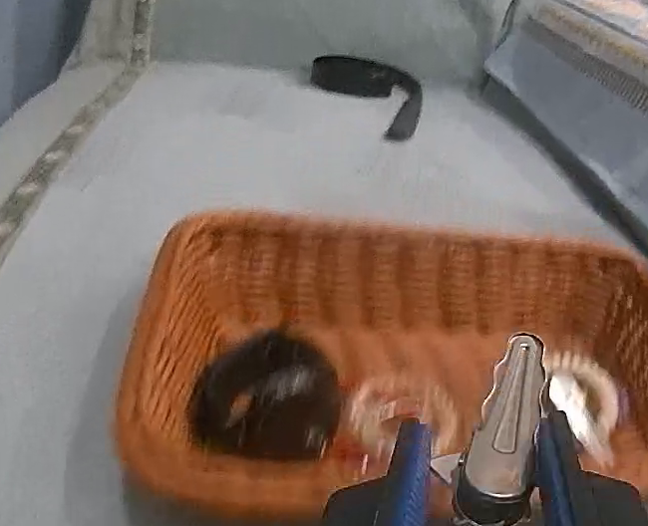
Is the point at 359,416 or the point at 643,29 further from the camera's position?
the point at 643,29

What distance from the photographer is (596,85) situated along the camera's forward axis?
75.8cm

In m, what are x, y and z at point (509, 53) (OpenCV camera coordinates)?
(0.315, -0.377, 1.011)

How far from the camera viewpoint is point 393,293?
362mm

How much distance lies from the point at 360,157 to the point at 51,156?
0.331m

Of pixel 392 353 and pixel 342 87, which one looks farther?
pixel 342 87

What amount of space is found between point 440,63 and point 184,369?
920 mm

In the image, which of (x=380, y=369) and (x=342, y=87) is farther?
(x=342, y=87)

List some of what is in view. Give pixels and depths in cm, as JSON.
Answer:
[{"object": "silver hair clip", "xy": [505, 423], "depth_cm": 12.5}, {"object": "wicker basket", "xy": [289, 234], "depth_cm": 35.2}, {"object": "black strap", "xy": [379, 85], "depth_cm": 96.0}]

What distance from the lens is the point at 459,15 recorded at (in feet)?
3.409

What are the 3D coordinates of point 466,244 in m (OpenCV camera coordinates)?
(0.084, -0.011, 0.359)

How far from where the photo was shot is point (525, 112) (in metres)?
0.930

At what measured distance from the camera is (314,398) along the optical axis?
0.248 meters

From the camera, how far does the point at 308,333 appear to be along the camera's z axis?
353mm

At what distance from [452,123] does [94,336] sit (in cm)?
64.4

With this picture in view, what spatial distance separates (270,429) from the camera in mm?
239

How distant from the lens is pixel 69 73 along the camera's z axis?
920 millimetres

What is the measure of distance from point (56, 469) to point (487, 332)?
26.1 cm
